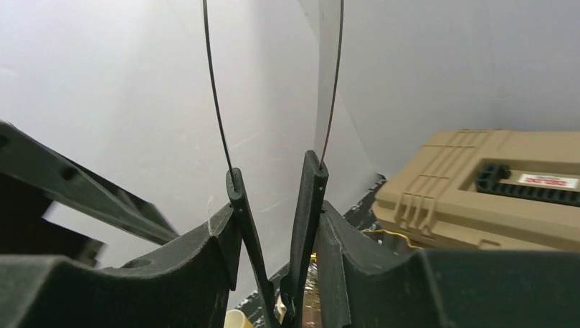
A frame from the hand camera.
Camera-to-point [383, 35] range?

About 26.2 inches.

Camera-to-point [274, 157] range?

About 32.0 inches.

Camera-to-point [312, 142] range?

About 34.0 inches.

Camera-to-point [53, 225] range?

About 7.2 inches.

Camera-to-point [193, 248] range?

About 3.4 inches.

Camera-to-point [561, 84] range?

About 18.1 inches.

